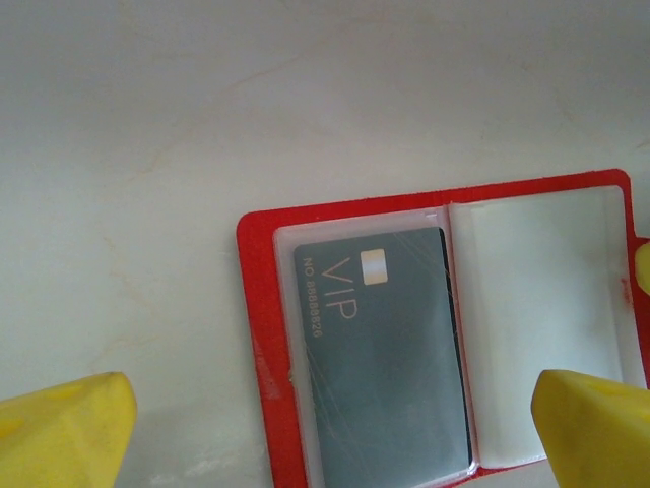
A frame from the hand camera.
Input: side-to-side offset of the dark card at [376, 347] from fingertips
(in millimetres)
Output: 15 millimetres to the right.
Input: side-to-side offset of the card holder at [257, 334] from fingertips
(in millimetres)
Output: 23 millimetres to the left.
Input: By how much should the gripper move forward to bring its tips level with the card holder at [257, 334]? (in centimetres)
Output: 3.3 centimetres.
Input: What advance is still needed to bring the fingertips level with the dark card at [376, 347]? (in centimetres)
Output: 3.4 centimetres.
